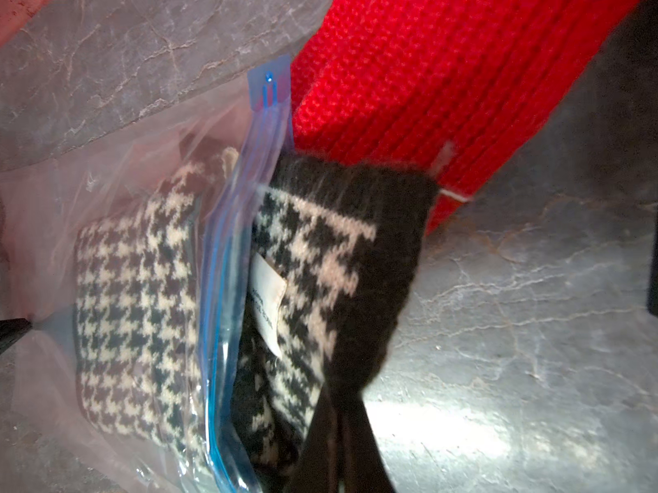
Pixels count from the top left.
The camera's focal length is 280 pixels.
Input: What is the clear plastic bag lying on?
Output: A gray, marble-like surface
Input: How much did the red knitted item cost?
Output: The photo doesn't show a price, so I can't tell what it cost.
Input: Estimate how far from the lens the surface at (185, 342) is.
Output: Roughly 16.5 centimetres
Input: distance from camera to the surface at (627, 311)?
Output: Roughly 12.1 centimetres
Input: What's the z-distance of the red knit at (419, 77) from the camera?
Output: Roughly 11.4 centimetres
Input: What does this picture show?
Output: A gripper holds a black and white houndstooth knit item partly inside a clear zip bag with a blue seal, next to a red ribbed knit on a gray veined surface.
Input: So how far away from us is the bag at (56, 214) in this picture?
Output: Roughly 32.3 centimetres
